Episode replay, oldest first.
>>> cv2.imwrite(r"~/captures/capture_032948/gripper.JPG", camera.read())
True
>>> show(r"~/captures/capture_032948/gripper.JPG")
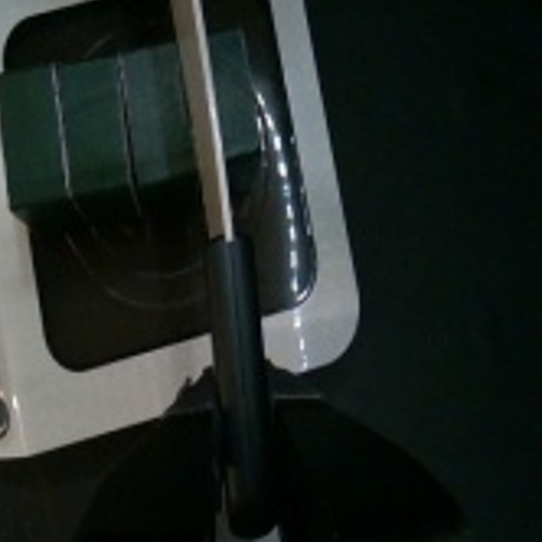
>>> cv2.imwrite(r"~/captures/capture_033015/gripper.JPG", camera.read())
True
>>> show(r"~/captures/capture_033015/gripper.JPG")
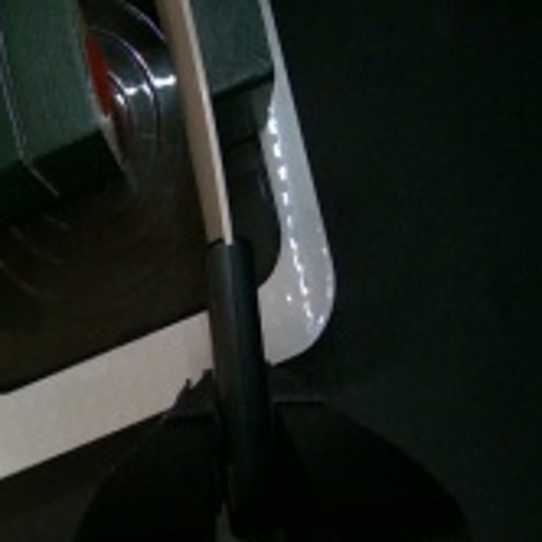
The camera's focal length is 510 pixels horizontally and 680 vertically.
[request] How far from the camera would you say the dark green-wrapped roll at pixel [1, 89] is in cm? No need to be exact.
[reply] 12 centimetres.
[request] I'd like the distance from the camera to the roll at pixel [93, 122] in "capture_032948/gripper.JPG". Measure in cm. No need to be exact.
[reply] 16 centimetres.
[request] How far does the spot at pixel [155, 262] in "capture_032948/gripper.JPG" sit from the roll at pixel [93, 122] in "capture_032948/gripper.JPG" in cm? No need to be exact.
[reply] 5 centimetres.
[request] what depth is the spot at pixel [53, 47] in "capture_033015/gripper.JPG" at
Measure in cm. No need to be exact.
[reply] 13 centimetres.
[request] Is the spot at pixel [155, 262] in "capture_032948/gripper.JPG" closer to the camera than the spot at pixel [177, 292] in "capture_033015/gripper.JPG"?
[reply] No.
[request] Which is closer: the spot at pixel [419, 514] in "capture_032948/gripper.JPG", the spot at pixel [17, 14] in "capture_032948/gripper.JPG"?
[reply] The spot at pixel [419, 514] in "capture_032948/gripper.JPG".
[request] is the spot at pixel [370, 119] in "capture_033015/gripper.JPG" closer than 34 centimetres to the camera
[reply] Yes.
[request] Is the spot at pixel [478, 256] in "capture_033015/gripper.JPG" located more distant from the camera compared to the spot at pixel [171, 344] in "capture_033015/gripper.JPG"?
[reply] Yes.
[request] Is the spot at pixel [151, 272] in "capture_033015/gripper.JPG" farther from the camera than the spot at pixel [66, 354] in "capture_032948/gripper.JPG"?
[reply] No.
